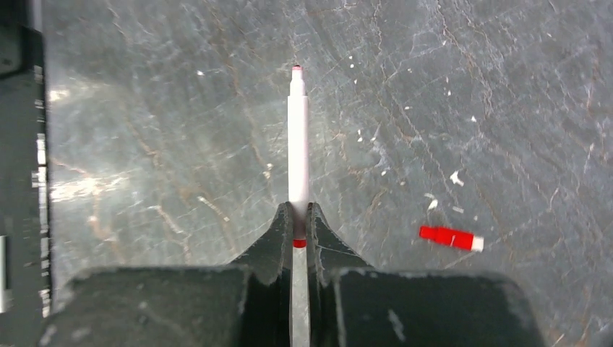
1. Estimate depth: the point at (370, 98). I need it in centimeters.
24.5 cm
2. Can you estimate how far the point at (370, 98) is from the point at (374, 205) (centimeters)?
8.4 cm
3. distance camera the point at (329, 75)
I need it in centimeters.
25.4 cm
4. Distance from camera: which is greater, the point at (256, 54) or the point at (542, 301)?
the point at (256, 54)
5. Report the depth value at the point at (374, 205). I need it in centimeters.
23.6 cm
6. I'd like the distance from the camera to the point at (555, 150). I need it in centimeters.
21.9 cm
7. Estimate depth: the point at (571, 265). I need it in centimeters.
20.9 cm
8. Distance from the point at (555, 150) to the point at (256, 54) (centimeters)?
24.0 cm
